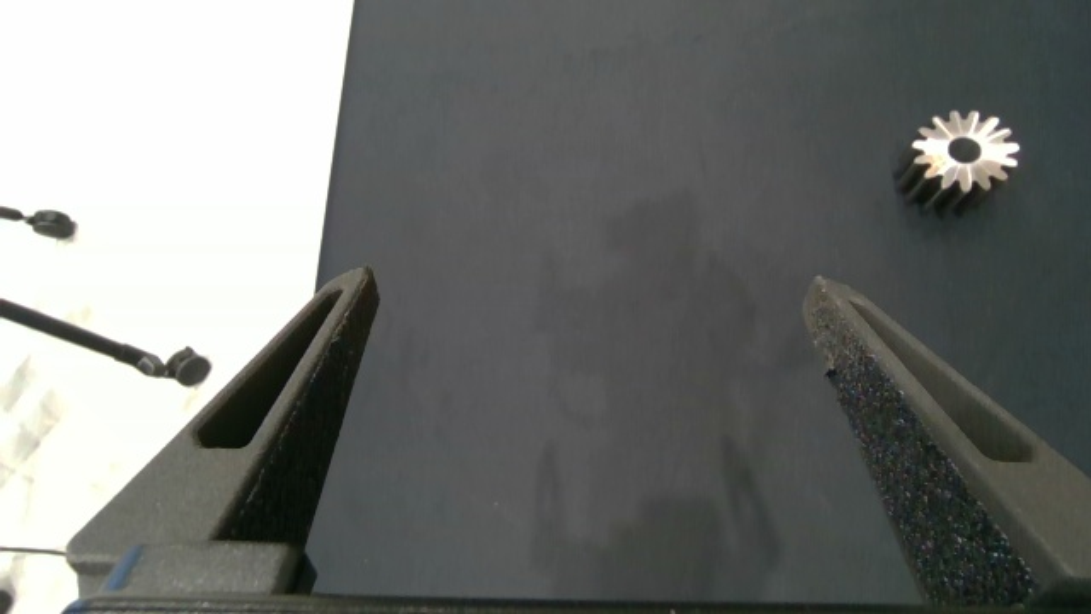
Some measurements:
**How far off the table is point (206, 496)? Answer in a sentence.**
Its height is 28.1 centimeters.

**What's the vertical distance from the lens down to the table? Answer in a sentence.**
It's 34.2 centimeters up.

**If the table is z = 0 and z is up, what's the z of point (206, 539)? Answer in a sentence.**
It's 28.3 centimeters up.

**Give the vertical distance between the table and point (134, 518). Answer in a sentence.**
It's 28.5 centimeters up.

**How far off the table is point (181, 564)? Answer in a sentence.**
Its height is 28.7 centimeters.

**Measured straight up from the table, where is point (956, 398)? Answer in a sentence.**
Its height is 23.8 centimeters.

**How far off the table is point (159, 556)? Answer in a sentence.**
Its height is 28.7 centimeters.

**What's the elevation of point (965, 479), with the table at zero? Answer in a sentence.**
Its height is 25.2 centimeters.

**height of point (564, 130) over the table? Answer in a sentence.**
Its height is 0.0 centimeters.

